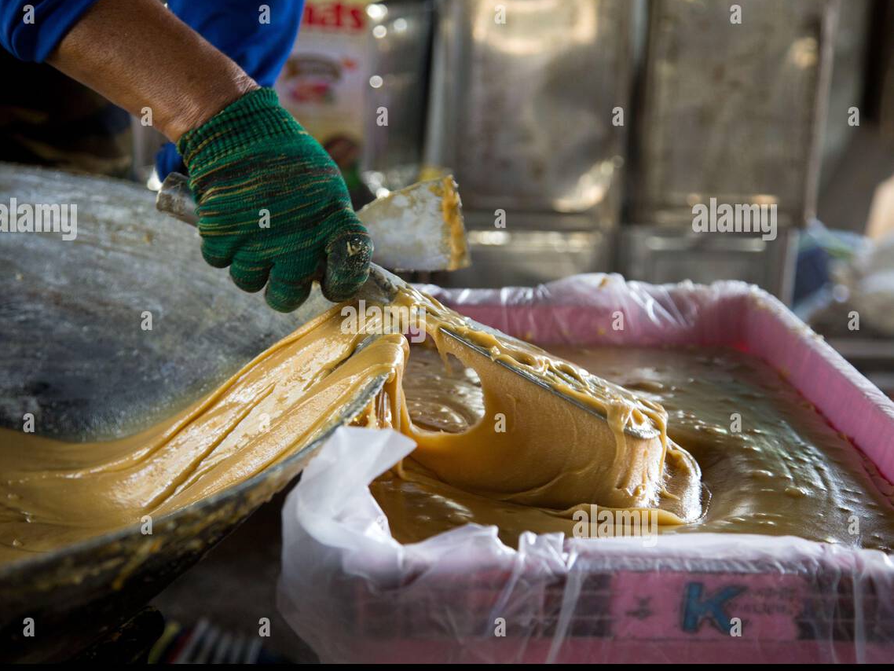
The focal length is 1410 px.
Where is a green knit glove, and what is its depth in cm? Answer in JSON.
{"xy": [274, 204], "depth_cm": 100.1}
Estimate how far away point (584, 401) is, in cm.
99.7
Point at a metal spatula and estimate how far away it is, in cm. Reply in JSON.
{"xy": [410, 251], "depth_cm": 107.3}
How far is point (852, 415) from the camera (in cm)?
106.3
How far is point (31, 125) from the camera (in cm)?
127.0
